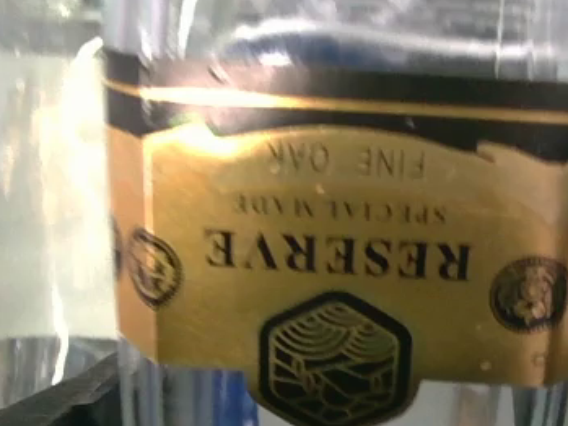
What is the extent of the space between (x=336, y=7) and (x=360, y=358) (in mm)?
38

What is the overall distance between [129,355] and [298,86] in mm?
37

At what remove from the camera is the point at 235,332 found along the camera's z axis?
0.080 metres

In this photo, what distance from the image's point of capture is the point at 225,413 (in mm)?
82

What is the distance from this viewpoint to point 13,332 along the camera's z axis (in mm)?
201

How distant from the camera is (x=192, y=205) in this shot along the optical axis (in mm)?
77

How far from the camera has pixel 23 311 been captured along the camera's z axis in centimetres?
20.0

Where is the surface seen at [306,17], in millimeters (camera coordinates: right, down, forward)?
(3, -20, 75)

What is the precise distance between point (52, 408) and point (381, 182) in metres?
0.055

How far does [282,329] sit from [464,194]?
0.025m

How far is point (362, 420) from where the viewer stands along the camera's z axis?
80 millimetres

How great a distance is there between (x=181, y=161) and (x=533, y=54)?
0.039 meters

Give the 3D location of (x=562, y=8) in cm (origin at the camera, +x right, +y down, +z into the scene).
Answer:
(2.9, -2.1, 7.1)

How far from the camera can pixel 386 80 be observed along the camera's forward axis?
0.237 feet

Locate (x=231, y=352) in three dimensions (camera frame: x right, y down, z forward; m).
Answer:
(-0.006, 0.016, 0.080)

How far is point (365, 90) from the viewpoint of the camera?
0.238 ft

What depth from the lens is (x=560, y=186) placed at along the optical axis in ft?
0.229

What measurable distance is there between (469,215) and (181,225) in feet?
0.101
